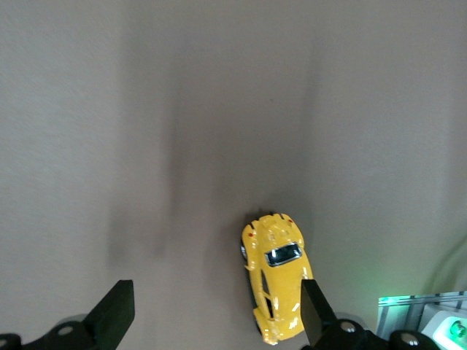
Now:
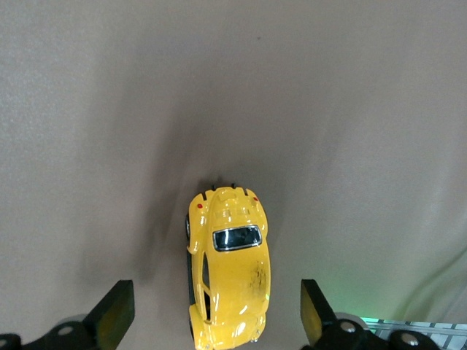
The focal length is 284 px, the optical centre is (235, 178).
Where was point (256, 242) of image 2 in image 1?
[297, 254]
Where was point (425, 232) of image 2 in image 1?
[437, 216]
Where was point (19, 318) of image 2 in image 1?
[136, 336]
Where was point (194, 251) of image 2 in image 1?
[252, 268]
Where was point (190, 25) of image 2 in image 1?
[221, 105]
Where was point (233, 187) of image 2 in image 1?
[272, 214]
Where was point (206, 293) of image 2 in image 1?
[267, 298]
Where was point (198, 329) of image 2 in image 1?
[263, 326]
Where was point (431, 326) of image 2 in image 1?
[460, 294]
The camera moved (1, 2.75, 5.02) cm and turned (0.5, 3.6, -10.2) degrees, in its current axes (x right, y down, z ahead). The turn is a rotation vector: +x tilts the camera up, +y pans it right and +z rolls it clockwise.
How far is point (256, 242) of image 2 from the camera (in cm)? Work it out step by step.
Same point in image 1: (297, 254)
Lens distortion: small
Corrected for the turn = (297, 254) rotated by (-0.5, -3.6, 10.2) degrees = (264, 264)
Shift in y = 264 - 242 = 22 px
Pixels from centre = 264 - 178 = 86 px
Depth = (focal length * move down - pixels from centre * move ahead) / shift = (284 * 2.75 - 86 * 5.02) / 22 = (781 - 431.72) / 22 = 349.28 / 22 = 15.9 cm
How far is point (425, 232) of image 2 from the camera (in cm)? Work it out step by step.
Same point in image 1: (437, 216)
Lens distortion: small
Corrected for the turn = (437, 216) rotated by (-0.5, -3.6, 10.2) degrees = (402, 249)
Shift in x = 402 - 425 = -23 px
Pixels from centre = 402 - 235 = 167 px
Depth = (focal length * move right - pixels from centre * move ahead) / shift = (284 * 1 - 167 * 5.02) / (-23) = (284 - 838.34) / (-23) = -554.34 / (-23) = 24.1 cm
